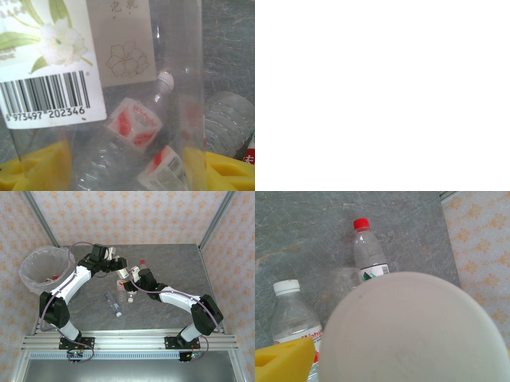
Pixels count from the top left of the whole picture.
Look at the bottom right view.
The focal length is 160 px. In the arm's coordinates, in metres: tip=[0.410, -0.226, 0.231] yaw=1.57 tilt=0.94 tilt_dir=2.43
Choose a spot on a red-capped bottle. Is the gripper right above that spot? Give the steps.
Red-capped bottle: pixel (368, 250)
Where the gripper would land: (308, 331)
Error right in the image ≈ 0.104 m
Error up in the image ≈ 0.147 m
Image right, in the arm's axes = (cos(yaw), sin(yaw)) = (cos(1.57), sin(1.57)) = (0.001, 1.000)
Image up, in the arm's axes = (-sin(yaw), cos(yaw)) = (-1.000, 0.001)
Move = error right * image right + error up * image up = 0.104 * (0.001, 1.000) + 0.147 * (-1.000, 0.001) = (-0.147, 0.104) m
New position = tip + move = (0.410, -0.226) + (-0.147, 0.104) = (0.263, -0.122) m
Length of the move = sqrt((-0.147)^2 + 0.104^2) = 0.180 m
Lined up (within 0.02 m)? 0.180 >= 0.02, so no
